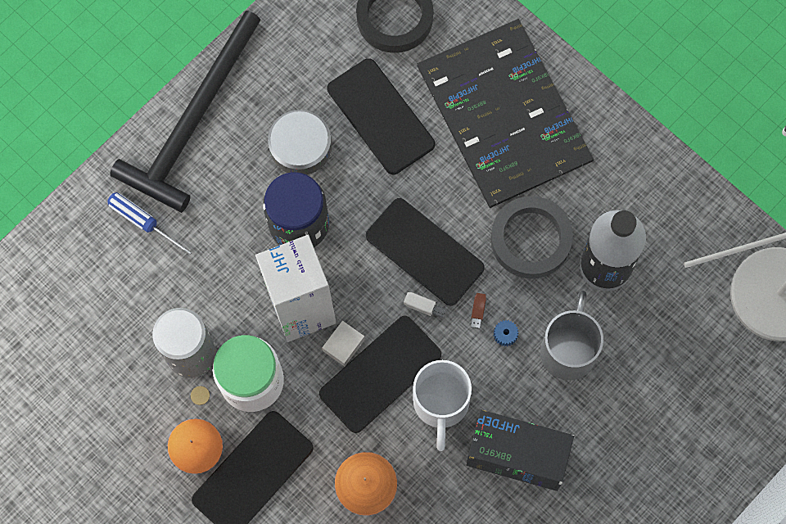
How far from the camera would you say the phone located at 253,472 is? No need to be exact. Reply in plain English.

Somewhere near 2.1 m.

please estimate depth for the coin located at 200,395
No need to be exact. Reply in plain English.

2.1 m from the camera.

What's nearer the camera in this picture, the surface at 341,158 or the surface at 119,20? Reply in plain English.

It looks like the surface at 341,158 is nearer.

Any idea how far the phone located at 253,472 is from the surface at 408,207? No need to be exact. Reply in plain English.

It comes to 0.4 m.

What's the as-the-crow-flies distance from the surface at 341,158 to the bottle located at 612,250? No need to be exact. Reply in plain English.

roughly 0.4 m

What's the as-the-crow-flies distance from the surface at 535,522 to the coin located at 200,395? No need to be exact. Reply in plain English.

I'd say 0.5 m.

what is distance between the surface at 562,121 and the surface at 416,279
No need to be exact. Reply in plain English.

My estimate is 0.3 m.

